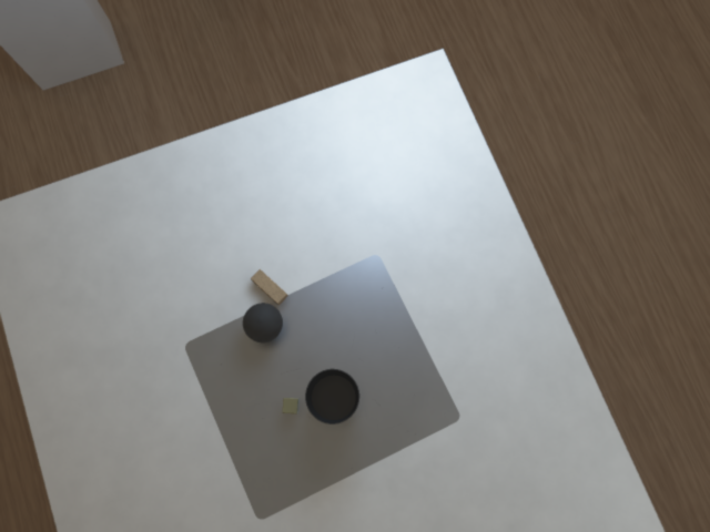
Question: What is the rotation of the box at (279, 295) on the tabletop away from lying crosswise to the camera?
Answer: 42°

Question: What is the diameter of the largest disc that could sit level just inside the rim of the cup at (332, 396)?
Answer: 82 mm

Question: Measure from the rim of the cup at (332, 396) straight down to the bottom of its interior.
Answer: 72 mm

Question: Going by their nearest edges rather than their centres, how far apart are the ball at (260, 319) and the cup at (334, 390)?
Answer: 96 mm

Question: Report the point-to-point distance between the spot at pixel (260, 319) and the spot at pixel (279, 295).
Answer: 72 mm

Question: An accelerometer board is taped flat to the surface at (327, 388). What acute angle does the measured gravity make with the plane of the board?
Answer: 90°

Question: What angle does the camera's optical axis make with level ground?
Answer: 77°

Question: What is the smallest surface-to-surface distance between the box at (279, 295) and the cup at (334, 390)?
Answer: 143 mm

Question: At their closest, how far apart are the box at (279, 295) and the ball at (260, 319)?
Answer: 10 mm

